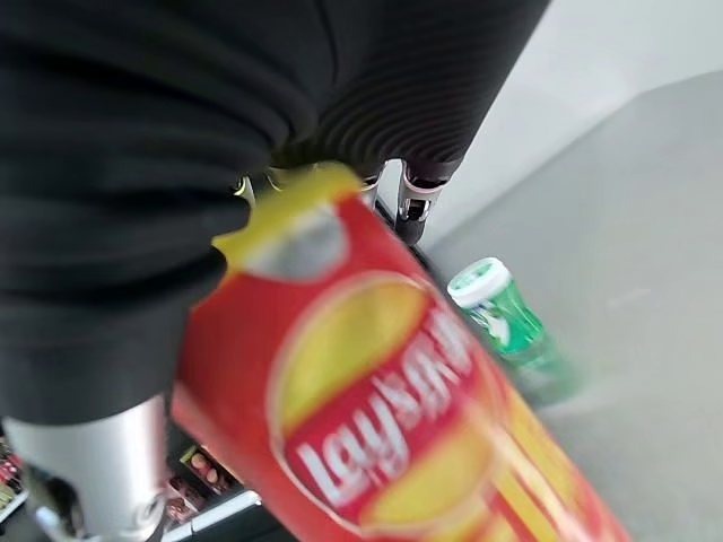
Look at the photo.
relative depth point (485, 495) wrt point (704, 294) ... -177 mm
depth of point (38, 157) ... 42 mm
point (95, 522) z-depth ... 65 mm
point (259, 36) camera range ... 46 mm
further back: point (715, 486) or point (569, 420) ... point (569, 420)
